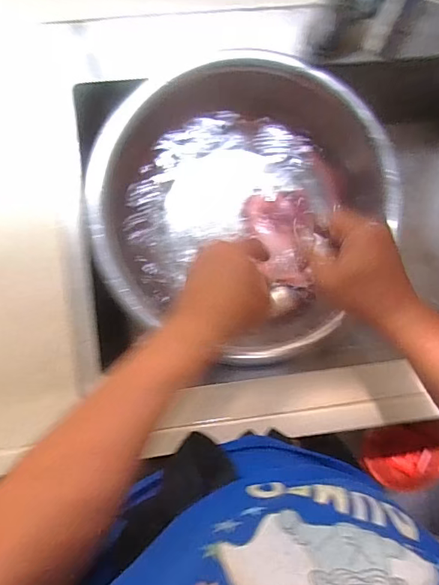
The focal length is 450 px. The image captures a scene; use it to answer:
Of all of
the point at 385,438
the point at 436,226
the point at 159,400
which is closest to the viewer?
the point at 159,400

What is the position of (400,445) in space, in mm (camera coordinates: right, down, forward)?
(495, 418, 1240)

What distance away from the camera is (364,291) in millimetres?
395

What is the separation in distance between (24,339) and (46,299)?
2.13 inches

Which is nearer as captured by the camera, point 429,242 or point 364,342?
point 364,342

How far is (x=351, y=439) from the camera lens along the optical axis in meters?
1.130

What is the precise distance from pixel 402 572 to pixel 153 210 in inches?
19.07

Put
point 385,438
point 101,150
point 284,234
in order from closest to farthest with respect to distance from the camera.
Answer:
1. point 101,150
2. point 284,234
3. point 385,438

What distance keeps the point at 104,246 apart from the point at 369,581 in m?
0.412

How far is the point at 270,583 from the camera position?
0.248 m

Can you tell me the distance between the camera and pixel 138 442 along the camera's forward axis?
1.113 ft

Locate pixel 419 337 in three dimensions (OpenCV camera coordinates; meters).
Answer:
(0.166, 0.037, 0.375)

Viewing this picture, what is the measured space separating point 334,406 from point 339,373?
4.1 centimetres

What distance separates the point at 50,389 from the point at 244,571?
36.2 centimetres

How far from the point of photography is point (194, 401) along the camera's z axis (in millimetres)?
537

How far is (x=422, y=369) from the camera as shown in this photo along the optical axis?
377mm

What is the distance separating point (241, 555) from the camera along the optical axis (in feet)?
0.849

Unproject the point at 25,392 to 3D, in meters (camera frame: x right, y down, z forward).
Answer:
(-0.230, 0.118, 0.537)

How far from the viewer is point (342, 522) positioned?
1.010ft

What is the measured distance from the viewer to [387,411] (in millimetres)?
557

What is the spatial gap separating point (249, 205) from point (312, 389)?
26.5cm

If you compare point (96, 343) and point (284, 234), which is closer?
point (96, 343)

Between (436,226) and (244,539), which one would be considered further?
(436,226)
